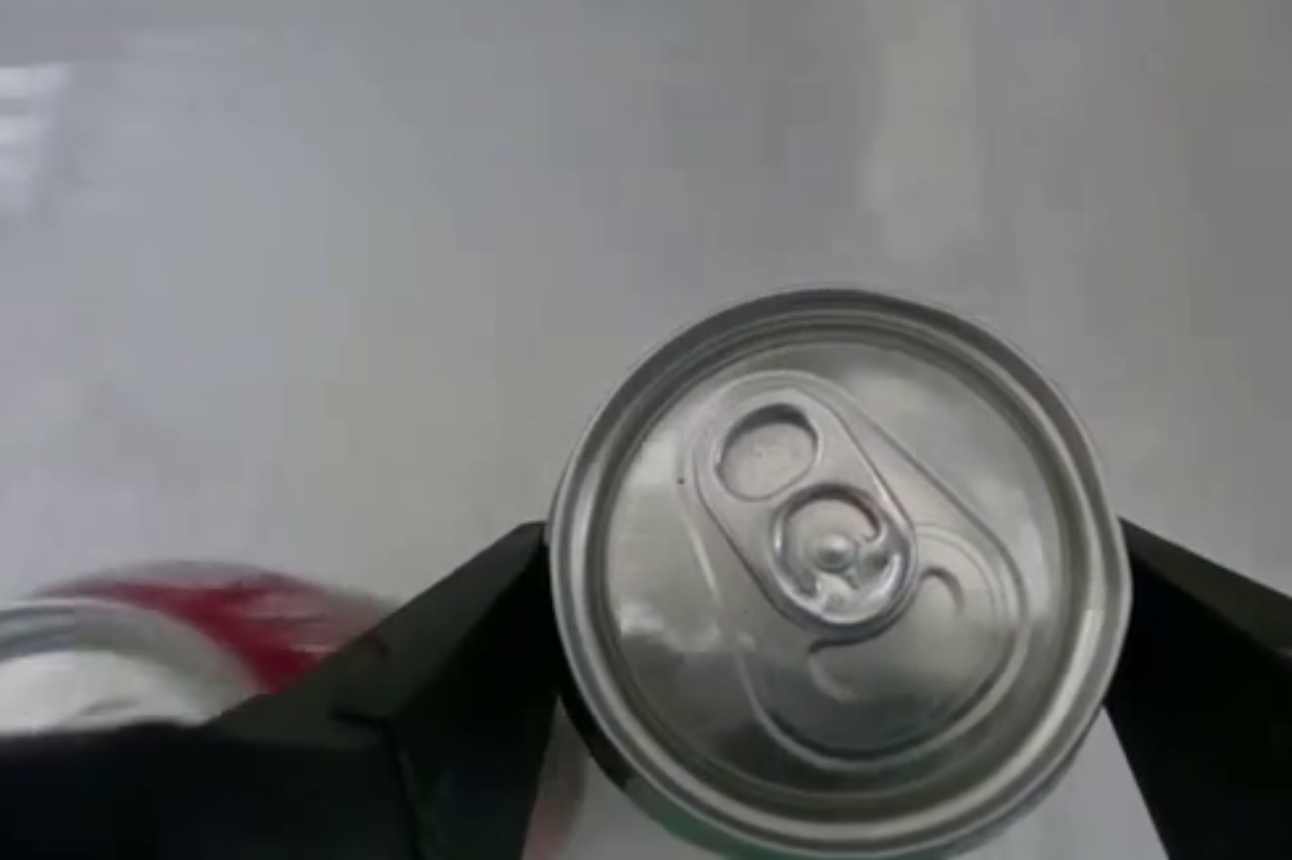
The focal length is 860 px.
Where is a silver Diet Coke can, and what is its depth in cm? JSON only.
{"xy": [838, 532], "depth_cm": 8.2}
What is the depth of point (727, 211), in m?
0.238
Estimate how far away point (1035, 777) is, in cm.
7.7
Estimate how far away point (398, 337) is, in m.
0.228
